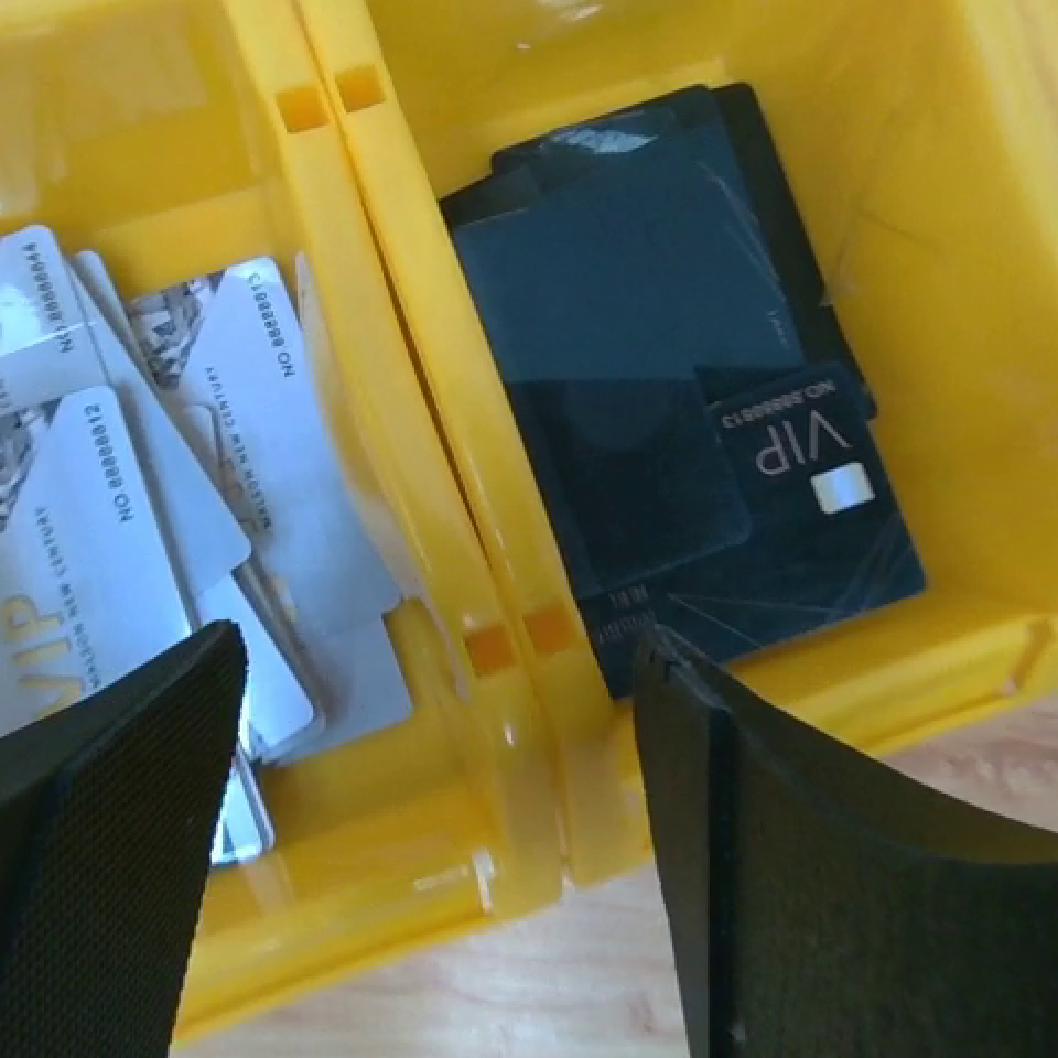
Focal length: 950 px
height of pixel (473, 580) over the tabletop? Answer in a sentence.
Measured up from the tabletop, pixel (473, 580) is at 2.7 in.
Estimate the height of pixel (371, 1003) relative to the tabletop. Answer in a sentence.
Relative to the tabletop, the height of pixel (371, 1003) is 0.0 in.
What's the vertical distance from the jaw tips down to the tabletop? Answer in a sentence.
To bring its tips level with the tabletop, the hand must descend 2.5 in.
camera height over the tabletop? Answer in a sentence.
The camera is 8.3 in above the tabletop.
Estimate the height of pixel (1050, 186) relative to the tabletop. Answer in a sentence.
Measured up from the tabletop, pixel (1050, 186) is at 2.6 in.
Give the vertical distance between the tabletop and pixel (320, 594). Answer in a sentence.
Relative to the tabletop, the height of pixel (320, 594) is 0.0 in.
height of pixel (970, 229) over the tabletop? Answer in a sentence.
Relative to the tabletop, the height of pixel (970, 229) is 1.9 in.
